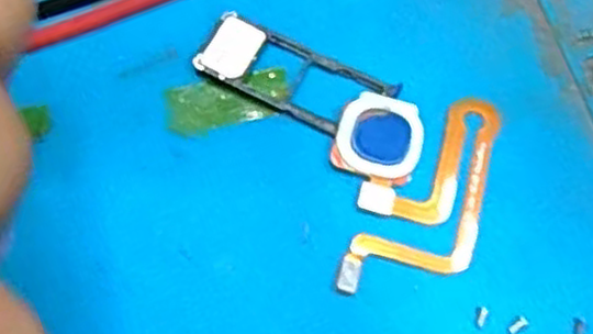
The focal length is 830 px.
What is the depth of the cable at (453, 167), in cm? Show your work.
Endpoints: (493, 106), (338, 293)
Actual span ≈ 4.4 cm
Span in pixels = √((493 − 338)² + (293 − 106)²) = 243 px
Depth = focal length × actual span / span in pixels = 830 × 4.4 / 243 = 15.0 cm
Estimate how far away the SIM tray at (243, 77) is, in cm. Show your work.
Endpoints: (219, 18), (392, 98)
Actual span ≈ 3.7 cm
Span in pixels = √((392 − 219)² + (98 − 18)²) = 191 px
Depth = focal length × actual span / span in pixels = 830 × 3.7 / 191 = 16.1 cm
